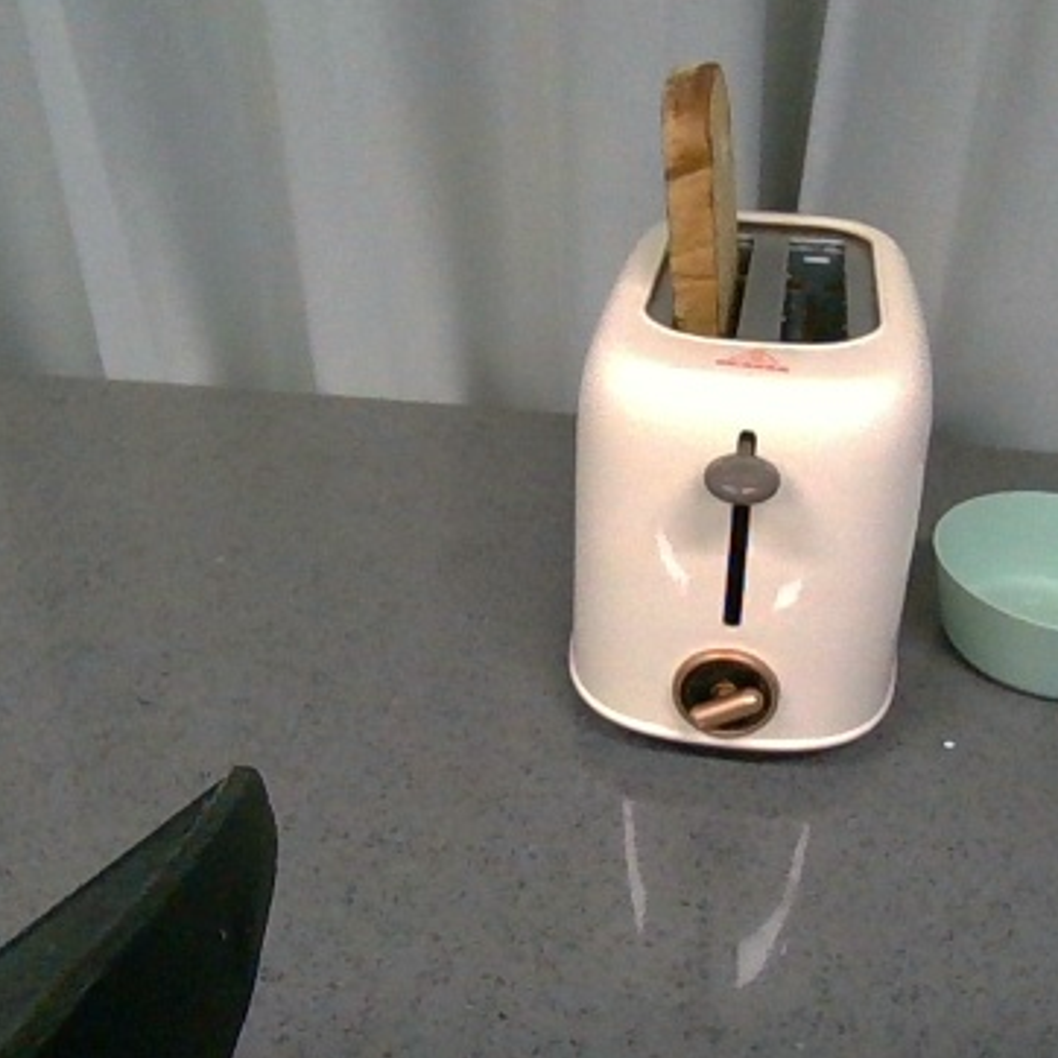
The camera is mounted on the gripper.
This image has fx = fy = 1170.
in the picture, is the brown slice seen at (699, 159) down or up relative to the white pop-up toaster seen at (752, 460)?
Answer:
up
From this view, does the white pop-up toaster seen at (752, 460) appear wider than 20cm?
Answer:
no
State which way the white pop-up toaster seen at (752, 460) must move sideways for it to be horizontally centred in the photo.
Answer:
left
